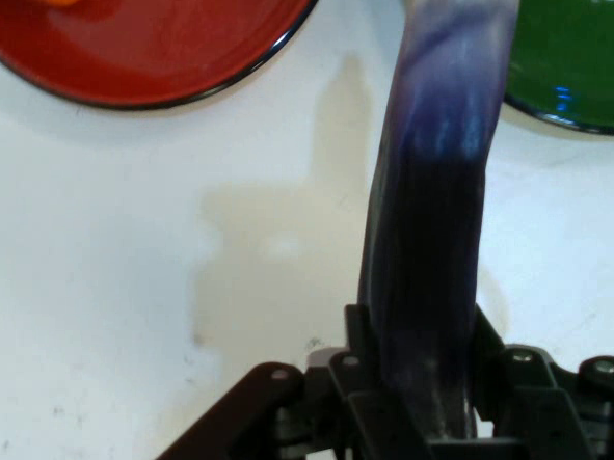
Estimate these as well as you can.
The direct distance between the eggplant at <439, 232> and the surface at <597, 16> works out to 26.1 centimeters.
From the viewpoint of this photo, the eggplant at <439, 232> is 16.0 centimeters away.
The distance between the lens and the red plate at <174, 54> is 38.3 centimeters.
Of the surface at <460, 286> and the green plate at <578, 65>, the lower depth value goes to the surface at <460, 286>.
